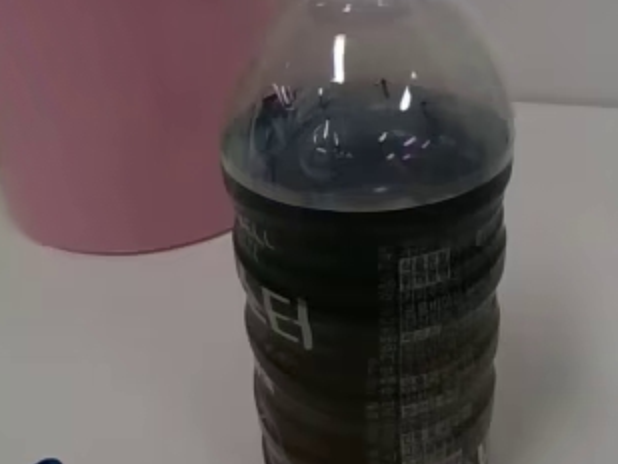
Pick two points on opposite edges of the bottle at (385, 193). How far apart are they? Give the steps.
Physical span: about 6.1 cm
Edge pixels: (227, 183), (501, 202)
Span in the image = sqrt((501 - 227)^2 + (202 - 183)^2) = 275 px
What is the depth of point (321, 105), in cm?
15.9
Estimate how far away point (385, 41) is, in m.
0.161
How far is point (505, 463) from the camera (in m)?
0.256
